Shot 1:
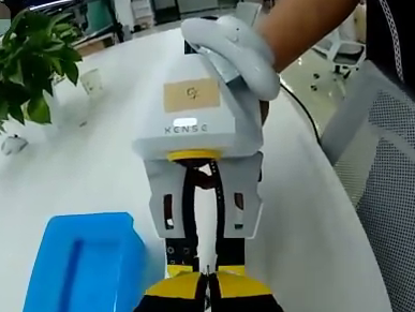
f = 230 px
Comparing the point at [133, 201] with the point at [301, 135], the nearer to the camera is the point at [133, 201].
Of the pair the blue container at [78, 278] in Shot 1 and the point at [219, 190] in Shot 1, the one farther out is the blue container at [78, 278] in Shot 1.
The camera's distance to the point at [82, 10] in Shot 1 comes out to 420.6 centimeters.
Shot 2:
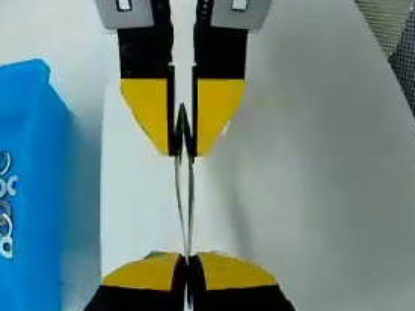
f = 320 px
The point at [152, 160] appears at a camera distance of 20.6 centimeters.
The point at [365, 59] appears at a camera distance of 22.7 centimeters.
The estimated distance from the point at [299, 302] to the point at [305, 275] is 1.7 centimeters.
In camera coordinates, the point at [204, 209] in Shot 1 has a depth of 27.1 centimeters.
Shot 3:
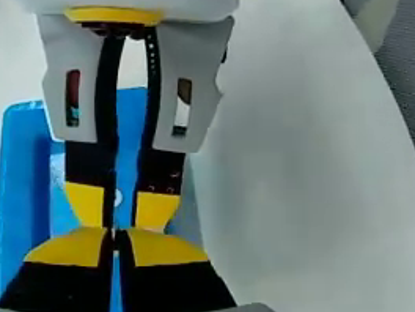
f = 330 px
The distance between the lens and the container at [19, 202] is 22.5 centimeters.
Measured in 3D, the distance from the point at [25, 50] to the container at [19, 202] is 17.8 centimeters.
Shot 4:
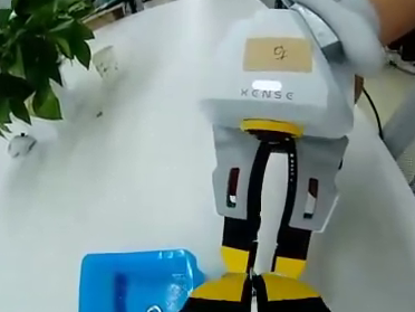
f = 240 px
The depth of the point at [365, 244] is 18.6 centimeters.
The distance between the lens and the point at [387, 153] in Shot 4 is 24.5 centimeters.
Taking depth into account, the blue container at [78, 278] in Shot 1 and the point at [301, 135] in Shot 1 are 38.3 centimeters apart.
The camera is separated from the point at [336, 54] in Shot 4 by 8.2 centimeters.
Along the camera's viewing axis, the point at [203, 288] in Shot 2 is 9.0 centimeters out.
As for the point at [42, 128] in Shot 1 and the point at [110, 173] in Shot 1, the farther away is the point at [42, 128] in Shot 1.
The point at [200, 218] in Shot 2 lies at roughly 19.2 centimeters from the camera.
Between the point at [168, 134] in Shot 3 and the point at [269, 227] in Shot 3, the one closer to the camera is the point at [168, 134] in Shot 3.
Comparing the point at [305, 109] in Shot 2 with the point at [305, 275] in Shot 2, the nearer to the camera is the point at [305, 275] in Shot 2.
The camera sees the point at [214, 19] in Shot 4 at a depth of 74.7 centimeters.
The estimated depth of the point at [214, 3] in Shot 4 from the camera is 97.4 centimeters.
